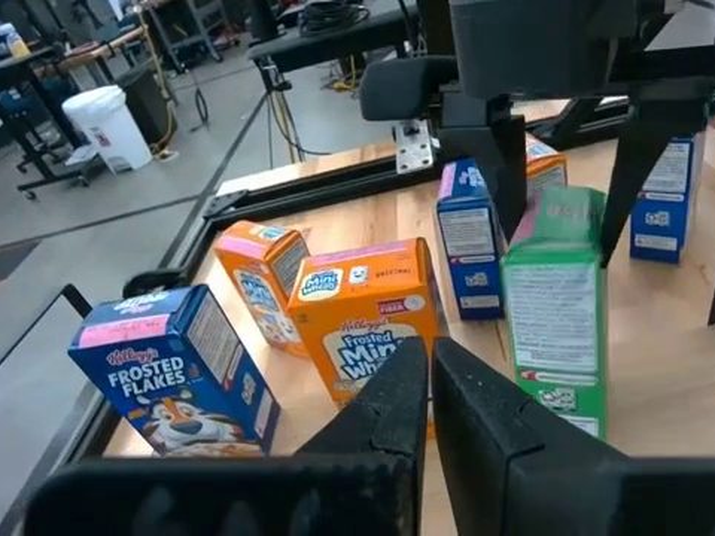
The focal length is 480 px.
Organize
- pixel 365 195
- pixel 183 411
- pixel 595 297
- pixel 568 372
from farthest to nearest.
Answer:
pixel 365 195, pixel 183 411, pixel 568 372, pixel 595 297

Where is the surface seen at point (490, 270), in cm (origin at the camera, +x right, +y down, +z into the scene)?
(10.8, 0.2, 38.5)

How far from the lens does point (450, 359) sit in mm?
89

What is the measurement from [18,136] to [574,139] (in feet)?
14.365

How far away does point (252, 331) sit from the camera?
0.509m

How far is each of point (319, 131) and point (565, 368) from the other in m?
3.226

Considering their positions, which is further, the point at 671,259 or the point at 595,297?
the point at 671,259

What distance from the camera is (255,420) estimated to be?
0.311 meters

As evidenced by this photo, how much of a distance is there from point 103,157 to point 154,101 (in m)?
0.665

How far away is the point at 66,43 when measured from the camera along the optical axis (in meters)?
3.919

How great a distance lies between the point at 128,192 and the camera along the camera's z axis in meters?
3.581

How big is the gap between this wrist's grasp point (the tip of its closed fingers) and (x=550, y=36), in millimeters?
100

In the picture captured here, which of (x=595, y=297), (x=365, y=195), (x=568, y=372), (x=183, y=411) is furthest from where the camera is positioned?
(x=365, y=195)

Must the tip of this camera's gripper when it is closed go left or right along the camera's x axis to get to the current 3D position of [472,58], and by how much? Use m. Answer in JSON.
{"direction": "right", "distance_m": 0.021}

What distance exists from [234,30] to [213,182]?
3901 mm

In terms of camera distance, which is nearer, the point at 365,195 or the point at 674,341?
the point at 674,341

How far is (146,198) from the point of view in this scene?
3.378m

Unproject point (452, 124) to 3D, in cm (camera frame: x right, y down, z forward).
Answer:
(4.3, -6.5, 21.8)

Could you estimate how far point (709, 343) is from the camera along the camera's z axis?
0.944ft

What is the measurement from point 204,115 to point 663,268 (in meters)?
4.659

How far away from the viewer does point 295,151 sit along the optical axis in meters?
1.318

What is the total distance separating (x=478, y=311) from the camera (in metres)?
0.416

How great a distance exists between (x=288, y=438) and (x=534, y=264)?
21.0cm

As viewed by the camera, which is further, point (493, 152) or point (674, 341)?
point (674, 341)

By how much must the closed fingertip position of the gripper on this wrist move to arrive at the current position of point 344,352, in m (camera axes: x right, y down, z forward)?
(-0.023, 0.024, 0.147)

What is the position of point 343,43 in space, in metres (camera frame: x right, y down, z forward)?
(-0.028, -0.455, 0.984)

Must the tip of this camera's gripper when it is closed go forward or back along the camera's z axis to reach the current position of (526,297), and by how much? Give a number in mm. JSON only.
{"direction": "forward", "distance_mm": 105}
